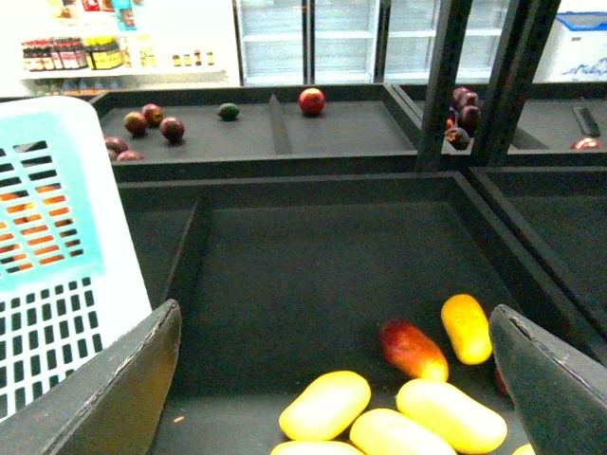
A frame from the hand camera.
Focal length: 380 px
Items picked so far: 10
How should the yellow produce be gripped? Grip it gently around the middle so it doesn't get bruised or squashed.
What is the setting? It looks like a simulated grocery store with black produce bins.
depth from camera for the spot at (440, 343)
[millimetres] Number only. 567
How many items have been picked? 10 items have been picked so far.
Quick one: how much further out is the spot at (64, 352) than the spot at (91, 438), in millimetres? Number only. 284
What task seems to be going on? The robot seems to be reaching into a bin to pick or sort produce.
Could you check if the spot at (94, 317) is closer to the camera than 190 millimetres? No
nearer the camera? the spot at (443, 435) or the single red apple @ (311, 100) spot at (443, 435)
